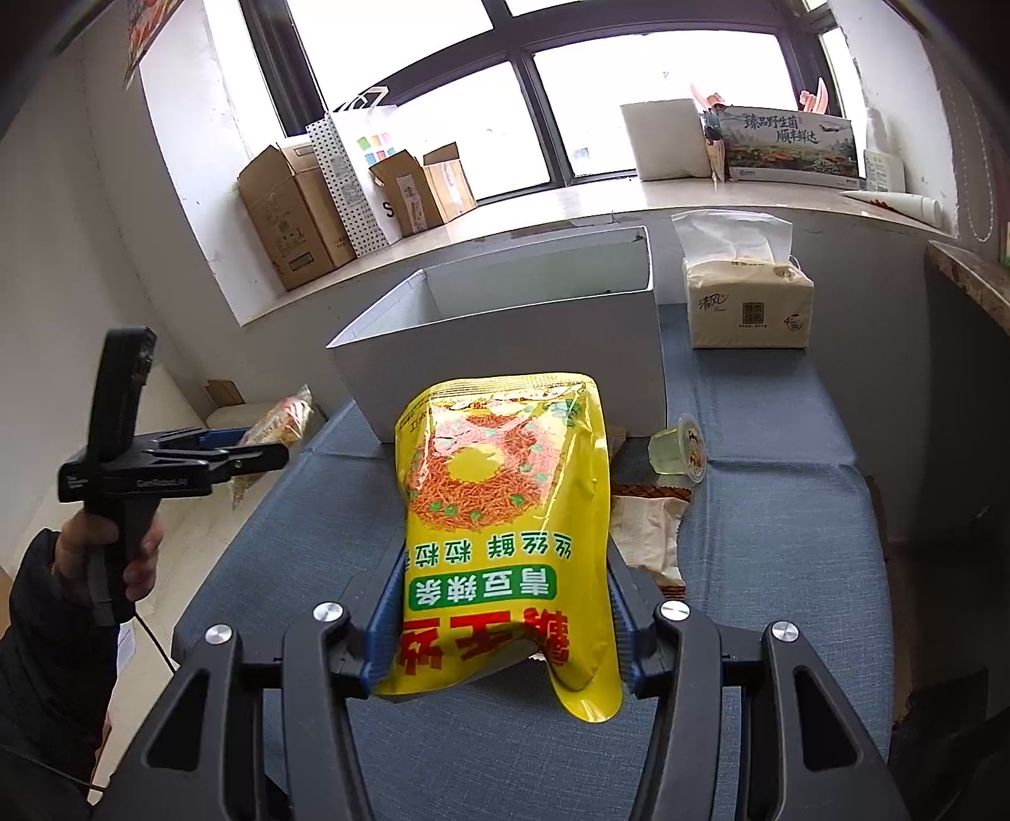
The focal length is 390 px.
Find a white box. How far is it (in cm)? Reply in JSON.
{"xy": [569, 303], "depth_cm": 23.8}
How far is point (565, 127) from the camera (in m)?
0.76
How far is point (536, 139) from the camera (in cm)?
79.4
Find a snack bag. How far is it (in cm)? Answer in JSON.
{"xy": [503, 472], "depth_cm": 10.6}
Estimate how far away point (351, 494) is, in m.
0.35
